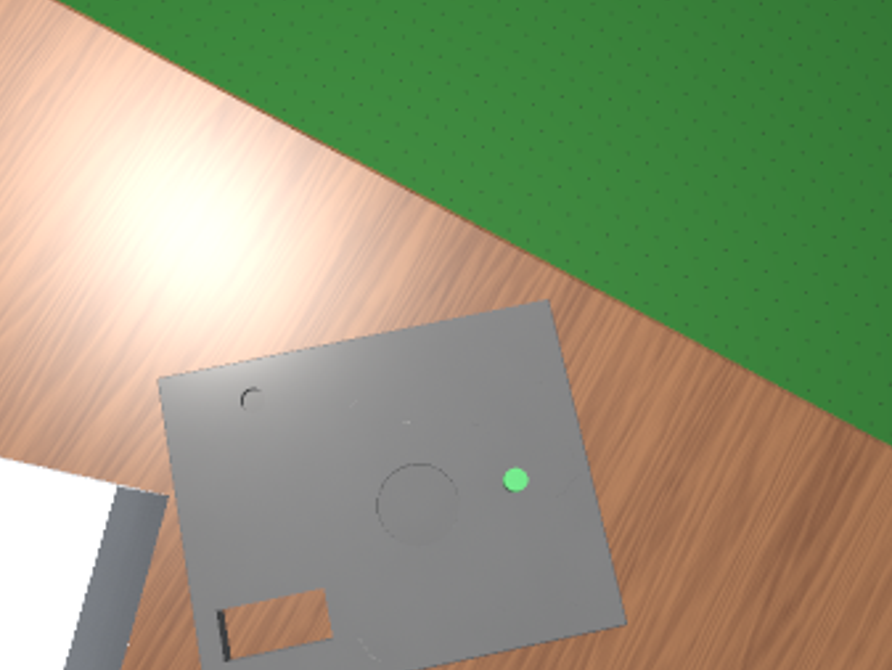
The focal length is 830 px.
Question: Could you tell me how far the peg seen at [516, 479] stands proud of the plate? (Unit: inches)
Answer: About 0.3 inches.

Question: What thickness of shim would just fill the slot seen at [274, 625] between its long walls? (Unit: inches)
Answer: About 0.6 inches.

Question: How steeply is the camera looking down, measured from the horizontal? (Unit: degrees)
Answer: About 76°.

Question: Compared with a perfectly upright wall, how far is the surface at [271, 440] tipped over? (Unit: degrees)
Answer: About 90°.

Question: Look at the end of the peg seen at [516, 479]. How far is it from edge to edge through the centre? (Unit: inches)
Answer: About 0.3 inches.

